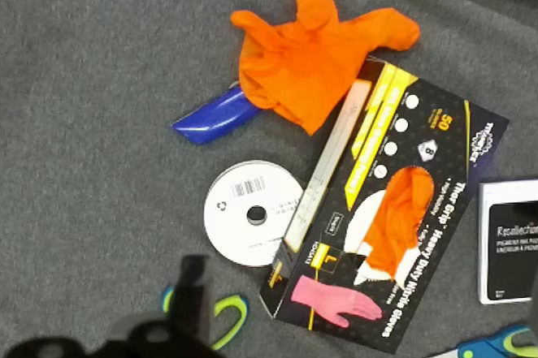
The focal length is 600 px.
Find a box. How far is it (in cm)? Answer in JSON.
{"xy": [406, 127], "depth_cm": 50.6}
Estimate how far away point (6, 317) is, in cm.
59.9
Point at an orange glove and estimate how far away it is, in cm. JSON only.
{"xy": [392, 236], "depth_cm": 53.0}
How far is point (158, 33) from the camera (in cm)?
54.5
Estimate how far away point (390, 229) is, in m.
0.528
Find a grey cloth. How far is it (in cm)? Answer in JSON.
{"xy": [45, 29], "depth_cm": 54.0}
